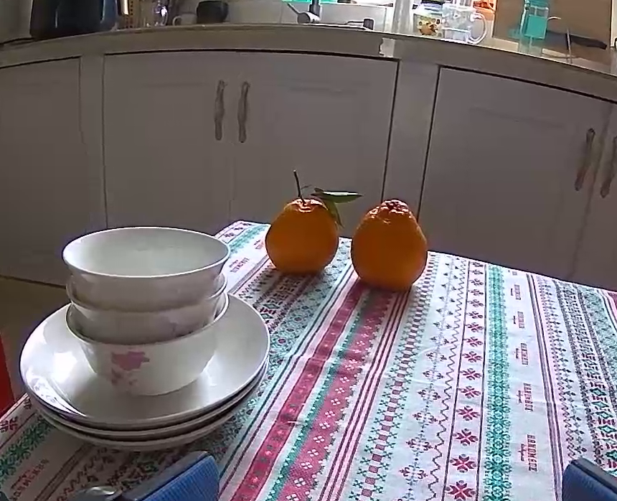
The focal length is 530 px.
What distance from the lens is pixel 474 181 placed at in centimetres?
114.3

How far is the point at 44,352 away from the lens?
1.161ft

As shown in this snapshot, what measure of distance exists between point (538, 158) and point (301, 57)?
56.4cm

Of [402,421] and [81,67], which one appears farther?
[81,67]

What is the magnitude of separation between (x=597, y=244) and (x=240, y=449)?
3.475 ft

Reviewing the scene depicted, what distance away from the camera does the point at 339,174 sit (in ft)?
3.999

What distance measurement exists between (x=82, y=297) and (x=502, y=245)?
1.045 m

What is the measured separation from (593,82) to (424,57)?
358 millimetres

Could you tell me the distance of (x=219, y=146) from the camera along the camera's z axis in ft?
4.144

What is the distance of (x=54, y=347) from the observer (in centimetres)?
36.5

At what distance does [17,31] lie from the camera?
1.361 meters

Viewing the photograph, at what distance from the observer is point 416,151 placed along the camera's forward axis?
115.6 centimetres

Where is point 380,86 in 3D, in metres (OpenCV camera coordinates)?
(0.146, -0.361, 1.125)

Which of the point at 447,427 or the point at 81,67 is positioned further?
the point at 81,67

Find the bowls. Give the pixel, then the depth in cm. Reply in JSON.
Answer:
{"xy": [147, 303], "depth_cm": 29.6}

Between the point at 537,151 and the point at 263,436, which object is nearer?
the point at 263,436

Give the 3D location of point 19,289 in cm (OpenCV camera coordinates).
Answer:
(-96.3, 9.0, 158.5)

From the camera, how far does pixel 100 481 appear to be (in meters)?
0.294
